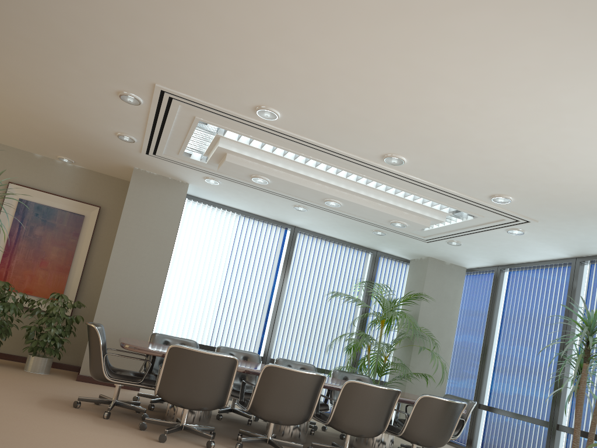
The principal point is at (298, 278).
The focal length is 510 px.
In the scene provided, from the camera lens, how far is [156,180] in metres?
7.37

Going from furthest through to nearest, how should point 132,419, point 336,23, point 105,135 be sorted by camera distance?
point 105,135, point 132,419, point 336,23

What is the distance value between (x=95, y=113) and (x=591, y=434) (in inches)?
252

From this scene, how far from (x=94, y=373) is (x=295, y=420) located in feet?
6.69

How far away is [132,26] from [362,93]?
1.76 meters

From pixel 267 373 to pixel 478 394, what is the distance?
4765 millimetres

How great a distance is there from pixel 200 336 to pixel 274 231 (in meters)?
2.15

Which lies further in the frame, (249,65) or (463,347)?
(463,347)

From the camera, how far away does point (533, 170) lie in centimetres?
464

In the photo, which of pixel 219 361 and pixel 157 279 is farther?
pixel 157 279

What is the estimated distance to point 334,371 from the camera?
24.2 feet

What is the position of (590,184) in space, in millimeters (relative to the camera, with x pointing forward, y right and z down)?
(4690, 2662, -858)

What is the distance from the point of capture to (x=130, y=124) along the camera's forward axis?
565 centimetres

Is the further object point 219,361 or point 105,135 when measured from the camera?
point 105,135

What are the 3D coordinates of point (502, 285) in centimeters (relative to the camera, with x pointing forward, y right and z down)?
(841, 334, 11)

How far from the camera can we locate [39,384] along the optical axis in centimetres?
601

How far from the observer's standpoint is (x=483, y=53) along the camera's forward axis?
3.17 meters

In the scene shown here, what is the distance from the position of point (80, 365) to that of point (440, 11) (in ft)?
22.8

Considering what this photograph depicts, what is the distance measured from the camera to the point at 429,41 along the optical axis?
3.17 m

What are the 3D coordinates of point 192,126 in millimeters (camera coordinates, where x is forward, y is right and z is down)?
(5312, -1093, -1568)

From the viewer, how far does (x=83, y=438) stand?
4.07 meters

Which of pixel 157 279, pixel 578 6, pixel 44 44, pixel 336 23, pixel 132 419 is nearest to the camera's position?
pixel 578 6

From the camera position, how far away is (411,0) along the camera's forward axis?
2.85m
